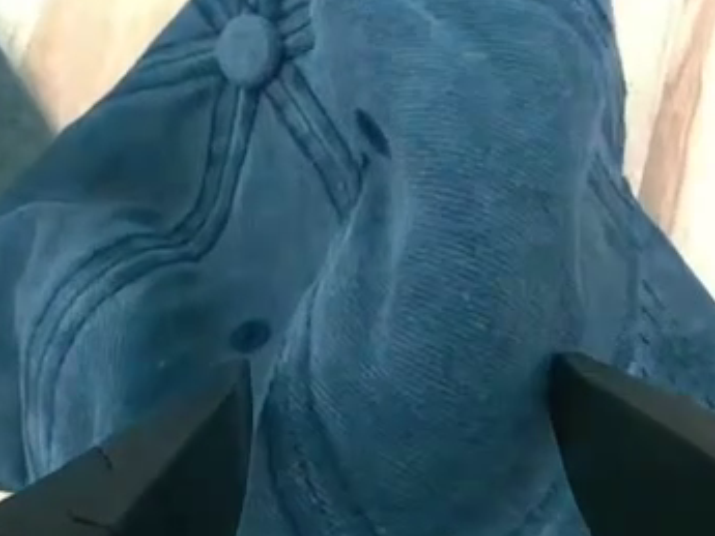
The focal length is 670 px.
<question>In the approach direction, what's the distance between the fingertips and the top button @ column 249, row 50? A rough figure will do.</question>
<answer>The top button @ column 249, row 50: 7 centimetres.</answer>
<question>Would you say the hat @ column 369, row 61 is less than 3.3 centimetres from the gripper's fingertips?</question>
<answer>no</answer>
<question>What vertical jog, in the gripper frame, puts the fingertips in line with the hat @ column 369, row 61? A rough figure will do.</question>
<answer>The gripper's vertical error to the hat @ column 369, row 61, expressed in its own frame, is 5 centimetres up.</answer>
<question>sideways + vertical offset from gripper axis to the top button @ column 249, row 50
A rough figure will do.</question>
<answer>The gripper should go 3 centimetres left and 5 centimetres up.</answer>
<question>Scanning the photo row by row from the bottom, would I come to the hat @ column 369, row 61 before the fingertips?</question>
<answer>No.</answer>
